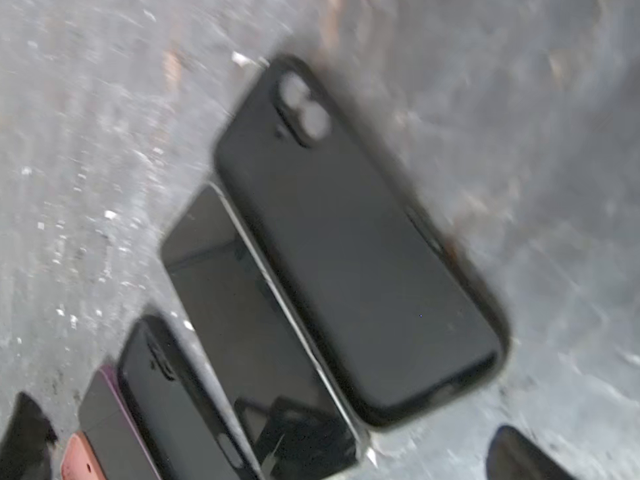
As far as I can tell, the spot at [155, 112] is 26.3 cm from the camera.
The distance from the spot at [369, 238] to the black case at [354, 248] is 0.9 cm.
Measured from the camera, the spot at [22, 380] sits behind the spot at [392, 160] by 26.8 cm.
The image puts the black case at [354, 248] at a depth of 19.8 cm.
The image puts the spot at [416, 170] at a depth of 17.7 cm.
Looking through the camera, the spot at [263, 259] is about 22.8 cm away.
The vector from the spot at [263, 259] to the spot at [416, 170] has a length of 9.1 cm.
